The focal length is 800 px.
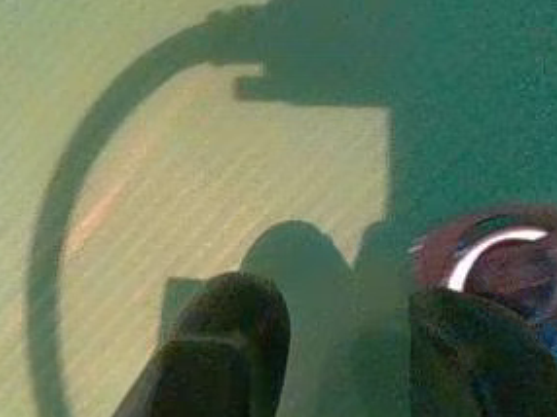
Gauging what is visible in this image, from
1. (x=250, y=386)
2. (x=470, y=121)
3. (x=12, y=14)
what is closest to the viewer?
(x=250, y=386)

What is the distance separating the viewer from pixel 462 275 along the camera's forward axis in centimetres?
11.9

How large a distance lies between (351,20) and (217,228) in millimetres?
40

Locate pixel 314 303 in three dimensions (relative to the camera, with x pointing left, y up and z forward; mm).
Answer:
(-6, -15, 124)

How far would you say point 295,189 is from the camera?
128mm

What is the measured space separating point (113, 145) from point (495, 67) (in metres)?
0.066

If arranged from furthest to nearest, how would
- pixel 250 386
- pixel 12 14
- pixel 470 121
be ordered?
pixel 12 14 > pixel 470 121 > pixel 250 386

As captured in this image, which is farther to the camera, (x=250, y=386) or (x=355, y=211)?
(x=355, y=211)

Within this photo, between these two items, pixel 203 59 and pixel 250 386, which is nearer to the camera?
pixel 250 386

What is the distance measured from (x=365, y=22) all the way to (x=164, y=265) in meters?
0.052

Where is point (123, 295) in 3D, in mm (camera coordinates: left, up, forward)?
(27, -15, 135)

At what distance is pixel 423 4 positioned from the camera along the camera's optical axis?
0.125 meters

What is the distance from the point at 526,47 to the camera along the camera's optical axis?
11.9cm

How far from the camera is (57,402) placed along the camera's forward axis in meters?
0.137

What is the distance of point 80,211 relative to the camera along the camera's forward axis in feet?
0.461

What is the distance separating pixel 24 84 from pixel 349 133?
6.4 cm

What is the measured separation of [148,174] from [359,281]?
0.042 m

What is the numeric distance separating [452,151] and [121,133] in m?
0.058

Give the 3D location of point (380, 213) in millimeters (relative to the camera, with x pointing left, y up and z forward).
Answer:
(-16, -1, 122)

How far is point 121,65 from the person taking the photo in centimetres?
14.2

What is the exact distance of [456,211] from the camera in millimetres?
117

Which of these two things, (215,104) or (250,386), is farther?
(215,104)

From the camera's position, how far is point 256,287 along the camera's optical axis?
97 millimetres
